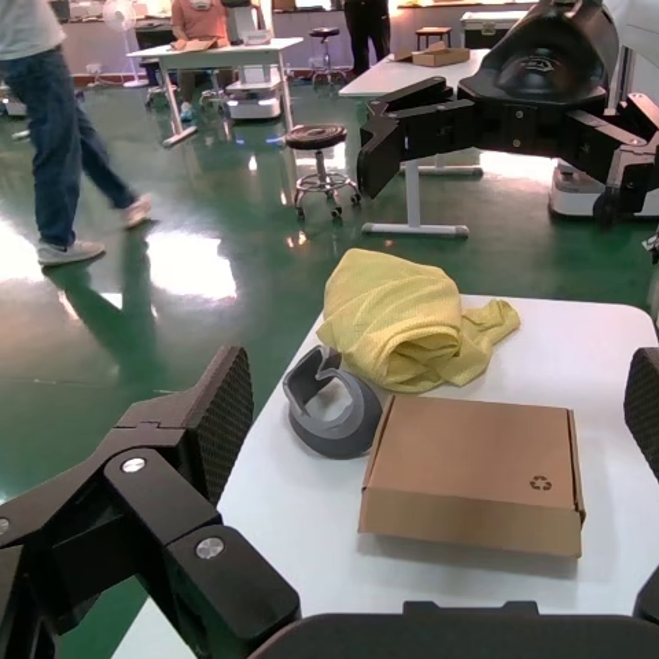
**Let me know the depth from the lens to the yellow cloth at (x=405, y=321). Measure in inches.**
37.0

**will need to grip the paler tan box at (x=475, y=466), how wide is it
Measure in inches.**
9.1

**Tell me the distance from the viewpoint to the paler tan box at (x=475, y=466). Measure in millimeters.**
681

